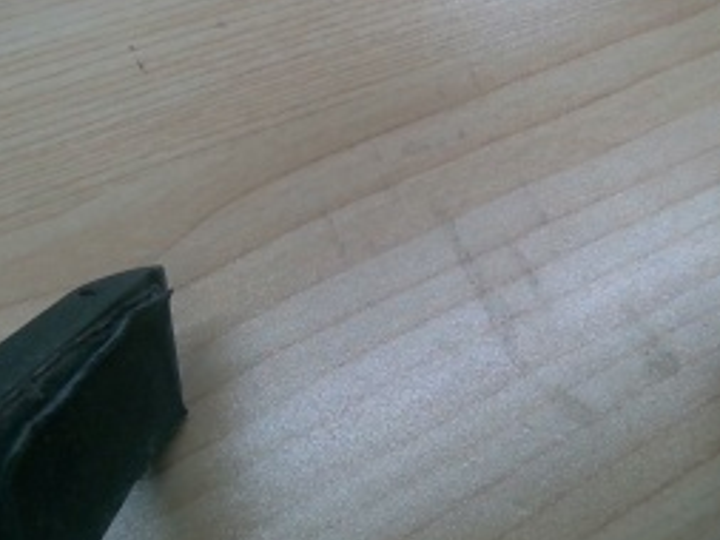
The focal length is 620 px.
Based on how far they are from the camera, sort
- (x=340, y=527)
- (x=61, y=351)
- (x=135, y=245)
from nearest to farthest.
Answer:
1. (x=61, y=351)
2. (x=340, y=527)
3. (x=135, y=245)

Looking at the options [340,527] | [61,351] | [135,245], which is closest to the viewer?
[61,351]

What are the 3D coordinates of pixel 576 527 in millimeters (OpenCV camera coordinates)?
(31, 37, 88)

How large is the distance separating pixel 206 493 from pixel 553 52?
105 mm

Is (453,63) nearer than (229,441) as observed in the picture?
No

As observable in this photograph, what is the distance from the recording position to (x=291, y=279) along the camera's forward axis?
0.107 m

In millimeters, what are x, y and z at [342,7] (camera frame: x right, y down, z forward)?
(-4, -57, 133)

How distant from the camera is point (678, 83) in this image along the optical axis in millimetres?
118

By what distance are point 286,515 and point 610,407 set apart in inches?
2.04

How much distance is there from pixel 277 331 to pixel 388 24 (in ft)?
0.232

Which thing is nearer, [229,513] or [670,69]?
[229,513]

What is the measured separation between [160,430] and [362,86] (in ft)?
0.244

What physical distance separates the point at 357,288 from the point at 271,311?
0.049ft

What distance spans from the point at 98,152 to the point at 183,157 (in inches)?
0.67

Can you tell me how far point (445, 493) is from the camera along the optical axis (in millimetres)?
91

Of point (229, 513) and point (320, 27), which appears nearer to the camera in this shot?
point (229, 513)

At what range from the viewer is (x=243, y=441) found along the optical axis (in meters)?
0.097

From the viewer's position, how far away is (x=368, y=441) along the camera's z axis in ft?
0.313

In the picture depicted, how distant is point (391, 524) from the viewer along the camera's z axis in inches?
3.56

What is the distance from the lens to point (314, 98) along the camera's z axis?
0.123 metres

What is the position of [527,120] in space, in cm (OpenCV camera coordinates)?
(3.3, -2.9, 11.7)

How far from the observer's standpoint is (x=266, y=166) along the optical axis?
11.7 cm

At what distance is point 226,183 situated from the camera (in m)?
0.117
